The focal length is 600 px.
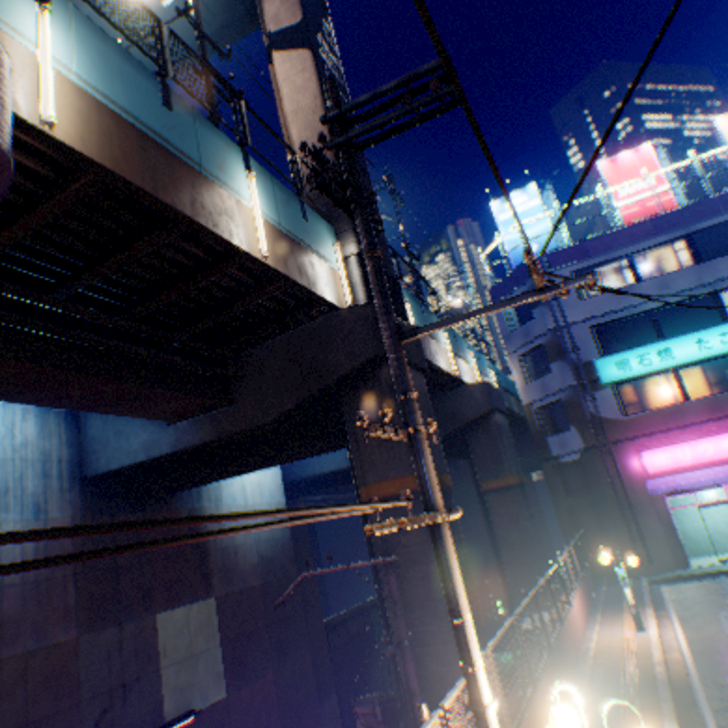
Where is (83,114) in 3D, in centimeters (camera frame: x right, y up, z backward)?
(-378, 335, -750)

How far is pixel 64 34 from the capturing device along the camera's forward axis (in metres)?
7.51

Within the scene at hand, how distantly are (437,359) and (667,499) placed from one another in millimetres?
16030

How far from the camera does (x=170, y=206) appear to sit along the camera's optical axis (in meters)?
8.89

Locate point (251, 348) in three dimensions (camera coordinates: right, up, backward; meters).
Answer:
(-3.18, 0.49, -16.36)

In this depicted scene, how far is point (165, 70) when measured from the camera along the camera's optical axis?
9.51 metres

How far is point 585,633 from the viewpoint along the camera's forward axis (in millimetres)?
19085

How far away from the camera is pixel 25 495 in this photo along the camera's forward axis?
1507 cm

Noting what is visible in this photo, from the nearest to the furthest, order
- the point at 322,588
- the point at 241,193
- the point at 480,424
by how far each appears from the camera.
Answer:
the point at 241,193 → the point at 480,424 → the point at 322,588

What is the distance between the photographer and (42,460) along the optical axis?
15.8 m

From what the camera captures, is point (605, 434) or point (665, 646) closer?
point (665, 646)

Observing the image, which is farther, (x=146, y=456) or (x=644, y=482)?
(x=644, y=482)

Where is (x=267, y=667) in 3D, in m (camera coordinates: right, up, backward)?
(-3.64, -11.06, -22.74)

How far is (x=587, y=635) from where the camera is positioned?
18859 mm

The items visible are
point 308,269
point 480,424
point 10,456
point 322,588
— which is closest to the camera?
point 308,269

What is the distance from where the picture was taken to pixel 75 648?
50.5 ft

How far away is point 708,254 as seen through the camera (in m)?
29.8

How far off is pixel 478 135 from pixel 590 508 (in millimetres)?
29995

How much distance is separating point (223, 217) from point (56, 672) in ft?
39.9

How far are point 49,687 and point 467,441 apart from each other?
60.3 ft

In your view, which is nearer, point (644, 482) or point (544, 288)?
point (544, 288)

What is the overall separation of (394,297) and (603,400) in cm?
1716

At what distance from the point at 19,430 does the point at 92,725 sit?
7.65m
